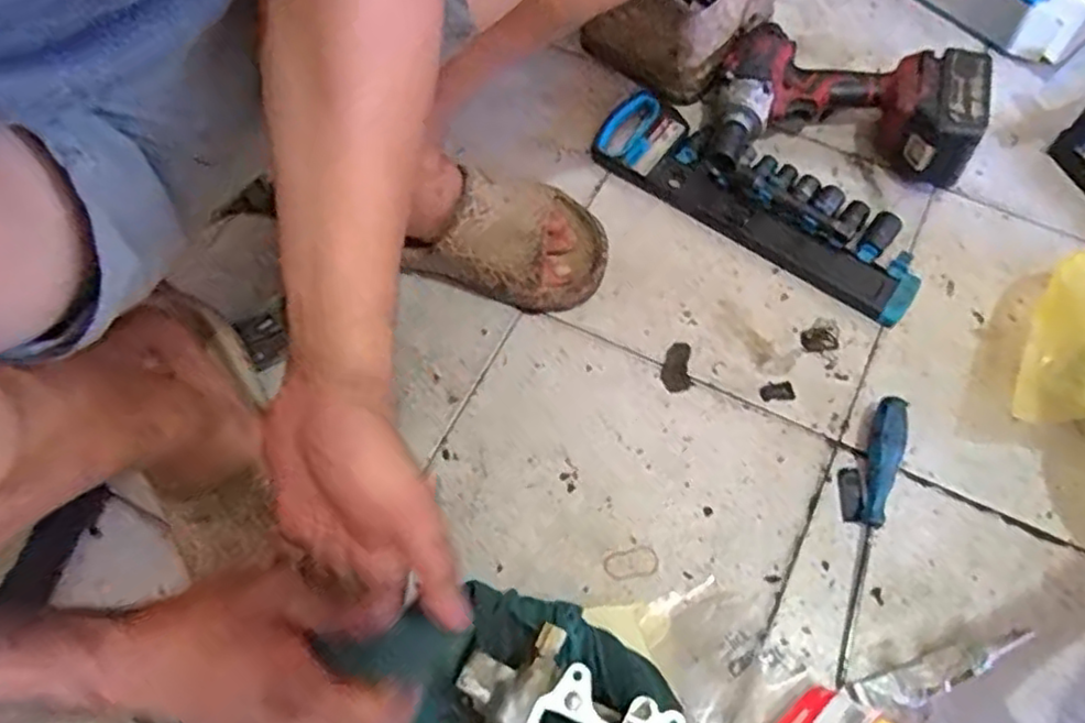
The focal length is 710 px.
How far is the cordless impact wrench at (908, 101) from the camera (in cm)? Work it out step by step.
Edge pixels: (711, 84), (988, 127)
Real size parallel to the image plane ≈ 26.7 cm
Size in pixels = √((988 − 711)² + (127 − 84)²) = 280 px
Distance from the camera = focal length × real size / size in pixels = 710 × 26.7 / 280 = 67.7 cm
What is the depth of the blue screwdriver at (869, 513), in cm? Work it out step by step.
Edge pixels: (906, 400), (835, 679)
Real size parallel to the image plane ≈ 22.1 cm
Size in pixels = √((906 − 835)² + (679 − 400)²) = 288 px
Distance from the camera = focal length × real size / size in pixels = 710 × 22.1 / 288 = 54.5 cm
